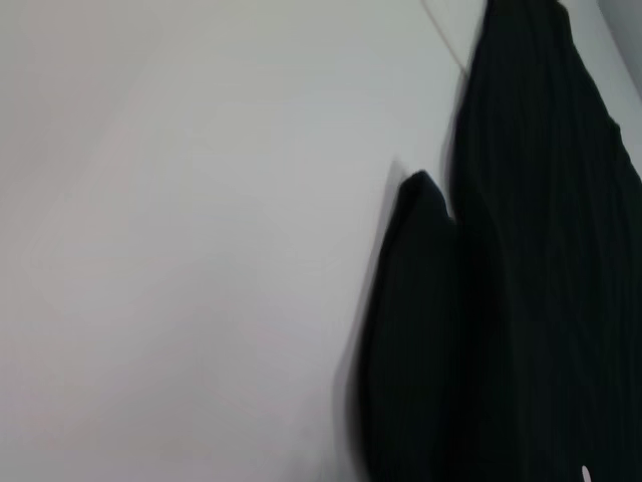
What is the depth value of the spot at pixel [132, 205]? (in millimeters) 149 millimeters
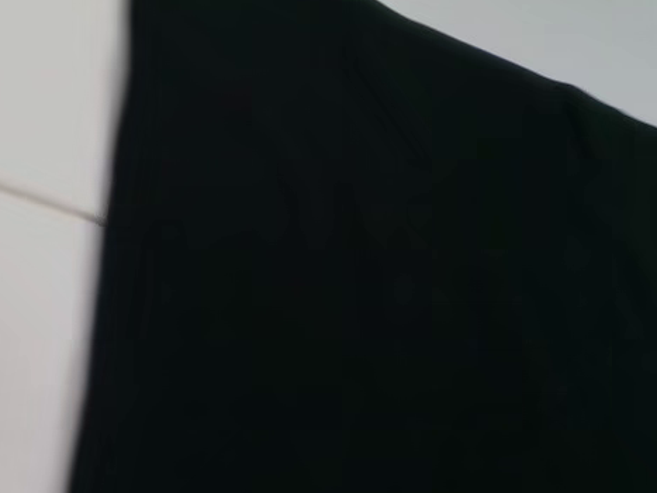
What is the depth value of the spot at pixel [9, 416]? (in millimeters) 234 millimeters
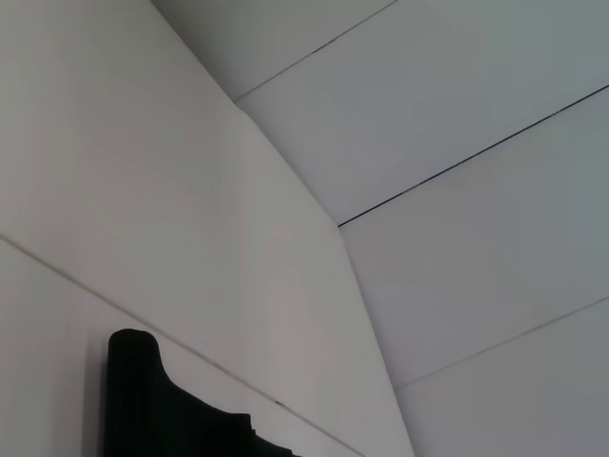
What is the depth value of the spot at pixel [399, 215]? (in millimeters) 1206 millimeters
